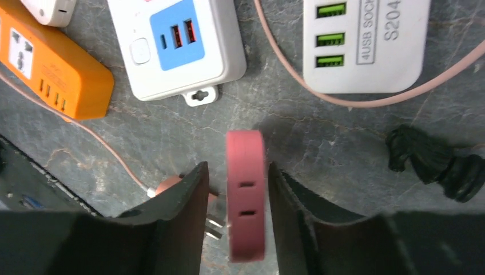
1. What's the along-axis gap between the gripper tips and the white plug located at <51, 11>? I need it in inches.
approx. 5 inches
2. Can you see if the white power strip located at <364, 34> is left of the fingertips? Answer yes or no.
no
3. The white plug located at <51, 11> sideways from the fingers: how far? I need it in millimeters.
160 millimeters to the left
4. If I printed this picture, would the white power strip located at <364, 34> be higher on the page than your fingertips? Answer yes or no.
yes
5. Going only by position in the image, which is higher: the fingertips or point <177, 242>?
the fingertips
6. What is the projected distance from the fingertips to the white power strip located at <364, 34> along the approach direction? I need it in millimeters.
approx. 19 millimeters
